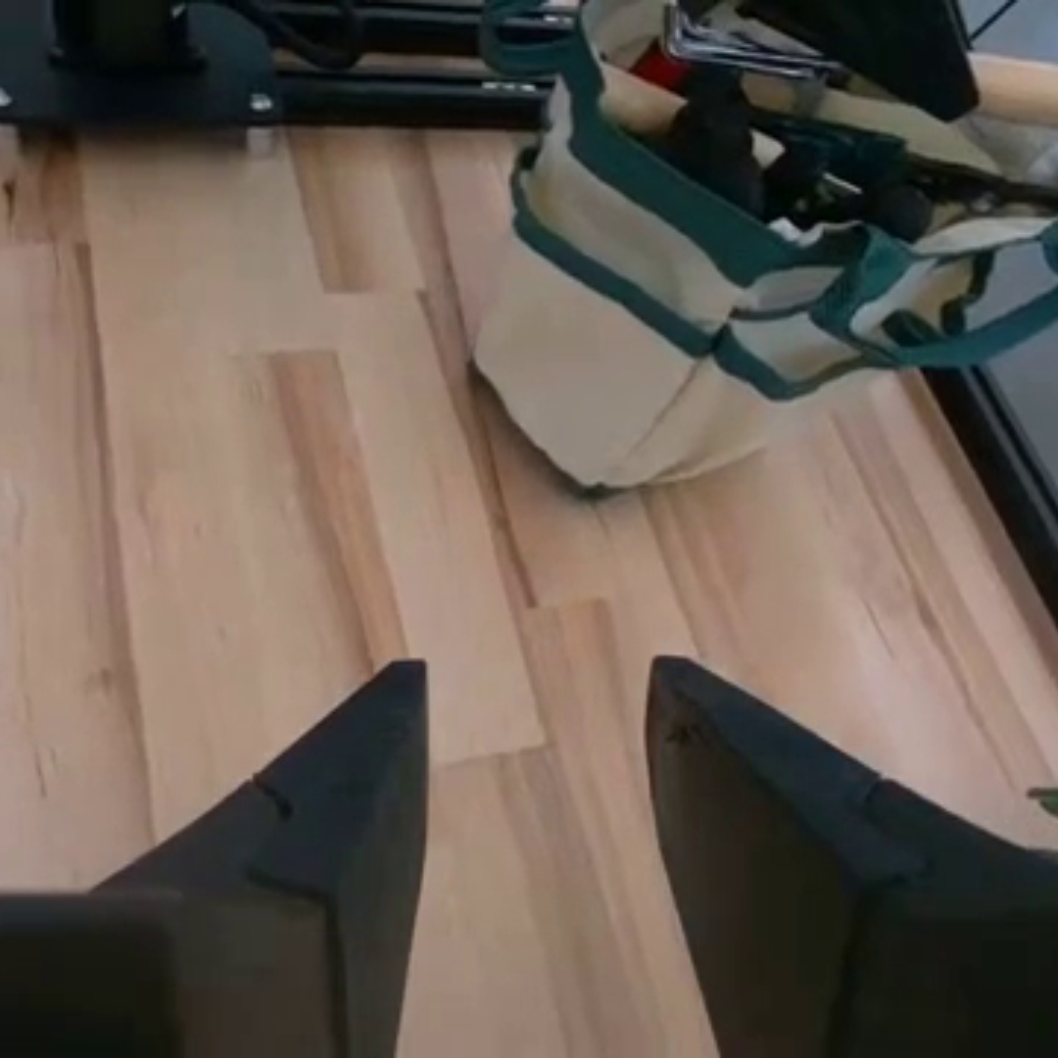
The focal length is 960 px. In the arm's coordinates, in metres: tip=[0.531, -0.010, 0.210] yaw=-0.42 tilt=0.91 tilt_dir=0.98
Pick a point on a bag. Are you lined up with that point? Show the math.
Bag: at (677, 318)
Spot straight below the gripper: (340, 941)
Error right in the image ≈ 0.081 m
Error up in the image ≈ 0.169 m
Image right, in the arm's axes = (cos(yaw), sin(yaw)) = (cos(-0.42), sin(-0.42)) = (0.913, -0.408)
Image up, in the arm's axes = (-sin(yaw), cos(yaw)) = (0.408, 0.913)
Move = error right × image right + error up × image up = 0.081 × (0.913, -0.408) + 0.169 × (0.408, 0.913) = (0.143, 0.121) m
Goal = tip + move = (0.531, -0.010) + (0.143, 0.121) = (0.674, 0.111) m
Length of the move = √(0.143² + 0.121²) = 0.187 m
Lined up (within 0.02 m)? 0.187 ≥ 0.02, so no
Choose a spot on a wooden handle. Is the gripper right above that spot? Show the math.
Wooden handle: at (1035, 92)
Spot straight below the gripper: (340, 941)
Error right in the image ≈ 0.173 m
Error up in the image ≈ 0.216 m
Image right, in the arm's axes = (cos(yaw), sin(yaw)) = (cos(-0.42), sin(-0.42)) = (0.913, -0.408)
Image up, in the arm's axes = (-sin(yaw), cos(yaw)) = (0.408, 0.913)
Move = error right × image right + error up × image up = 0.173 × (0.913, -0.408) + 0.216 × (0.408, 0.913) = (0.246, 0.127) m
Goal = tip + move = (0.531, -0.010) + (0.246, 0.127) = (0.777, 0.117) m
Length of the move = √(0.246² + 0.127²) = 0.277 m
Lined up (within 0.02 m)? 0.277 ≥ 0.02, so no
